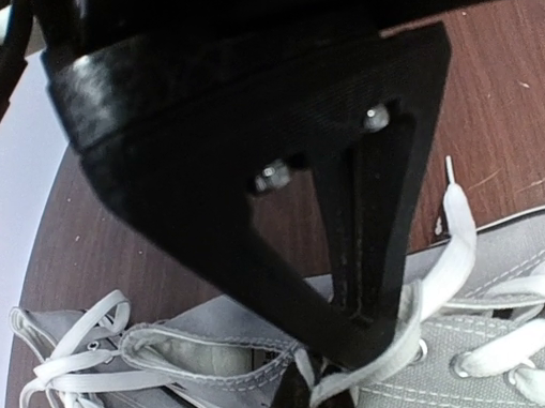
Am I, at my fingertips, closer than 10 cm to the grey sneaker located at (519, 335)?
Answer:
yep
